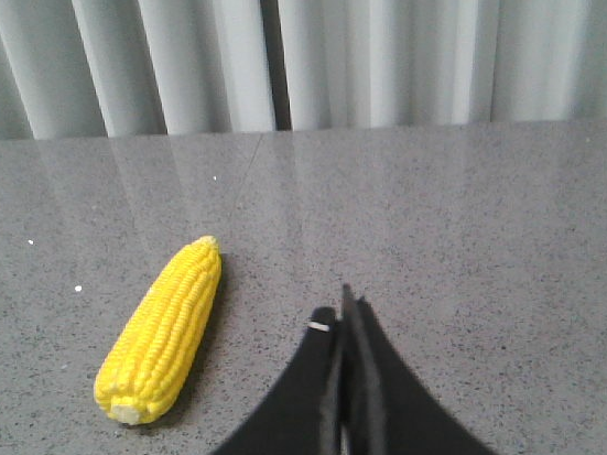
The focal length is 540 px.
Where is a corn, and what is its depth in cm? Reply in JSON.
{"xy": [141, 378], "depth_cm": 32.8}
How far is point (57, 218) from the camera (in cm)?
58.4
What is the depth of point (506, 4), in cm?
69.2
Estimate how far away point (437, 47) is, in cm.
71.8
